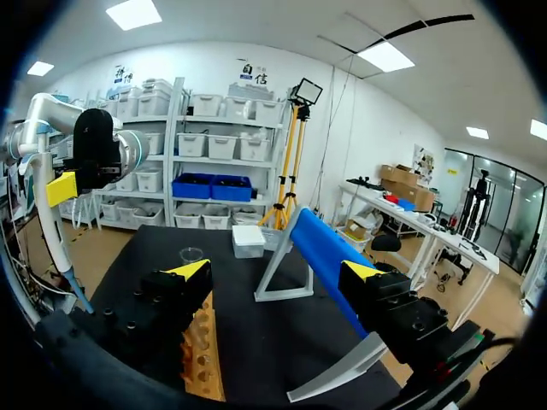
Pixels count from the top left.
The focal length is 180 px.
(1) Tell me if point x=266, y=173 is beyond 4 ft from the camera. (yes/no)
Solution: Yes.
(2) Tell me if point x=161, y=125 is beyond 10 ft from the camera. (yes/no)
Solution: No.
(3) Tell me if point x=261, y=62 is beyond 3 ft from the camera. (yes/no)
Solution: Yes.
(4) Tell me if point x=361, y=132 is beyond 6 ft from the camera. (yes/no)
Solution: Yes.
